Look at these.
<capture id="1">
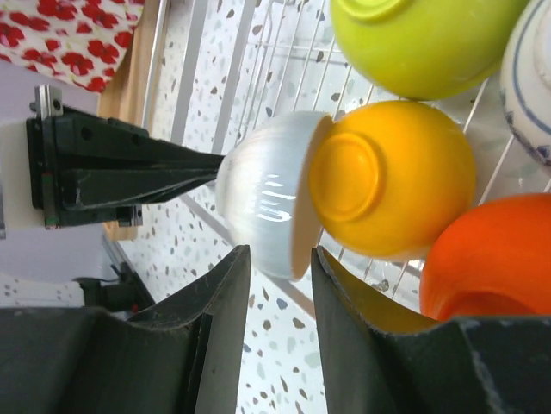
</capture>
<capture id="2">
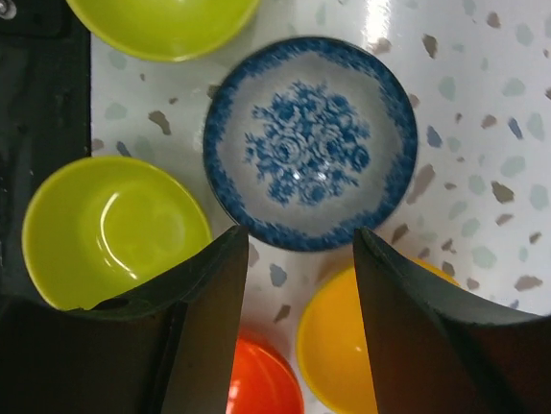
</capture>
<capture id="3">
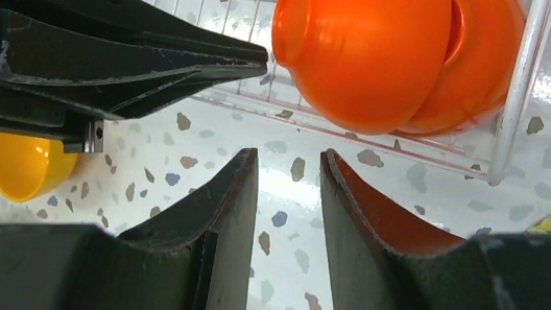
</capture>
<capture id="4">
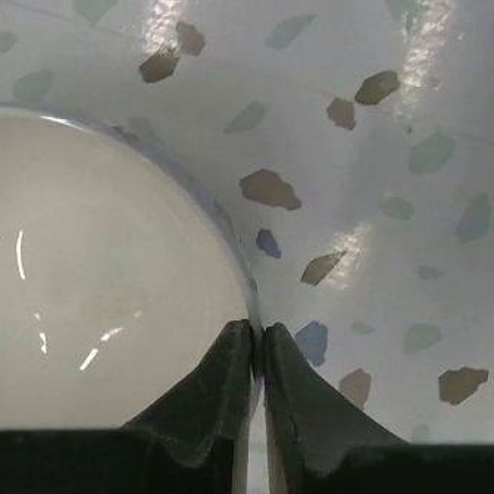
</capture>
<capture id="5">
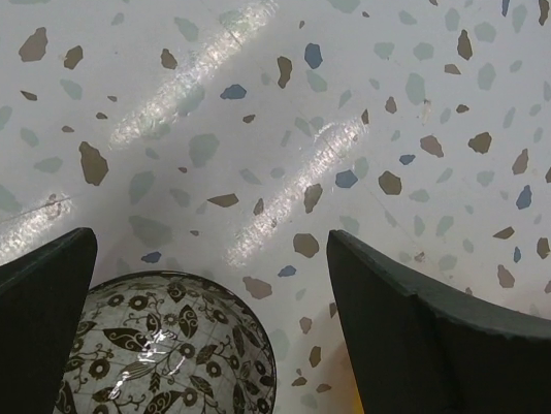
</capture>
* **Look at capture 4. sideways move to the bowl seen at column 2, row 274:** Left: 0.080 meters
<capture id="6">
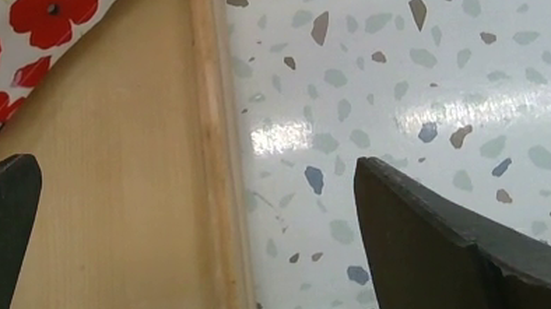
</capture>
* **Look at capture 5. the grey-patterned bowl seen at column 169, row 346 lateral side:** Left
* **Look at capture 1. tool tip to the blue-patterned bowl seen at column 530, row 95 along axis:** 0.041 meters
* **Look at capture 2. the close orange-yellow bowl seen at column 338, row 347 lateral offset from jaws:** Right: 0.026 meters
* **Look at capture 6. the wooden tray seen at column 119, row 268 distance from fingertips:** 0.318 meters
